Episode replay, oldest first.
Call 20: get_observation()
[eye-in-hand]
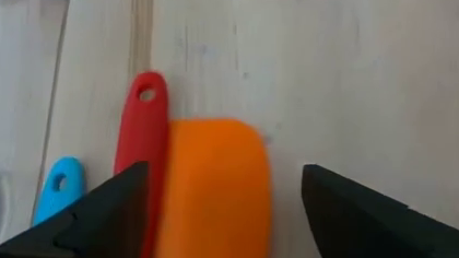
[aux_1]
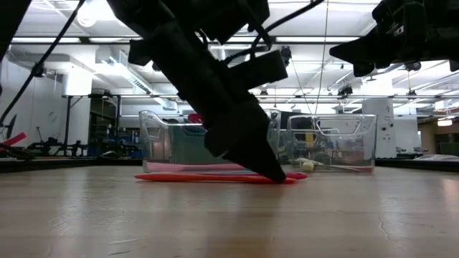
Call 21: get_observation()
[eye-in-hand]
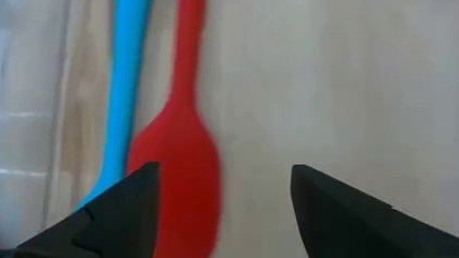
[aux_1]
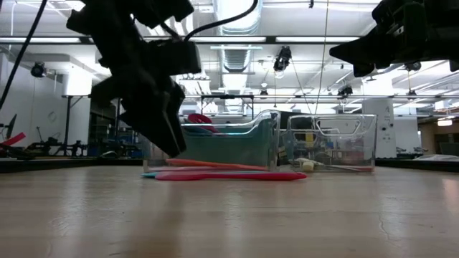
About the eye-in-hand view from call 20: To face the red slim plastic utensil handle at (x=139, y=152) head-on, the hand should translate 1in to the left and 0in up.
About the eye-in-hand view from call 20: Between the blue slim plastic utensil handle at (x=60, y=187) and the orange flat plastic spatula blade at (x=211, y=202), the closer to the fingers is the orange flat plastic spatula blade.
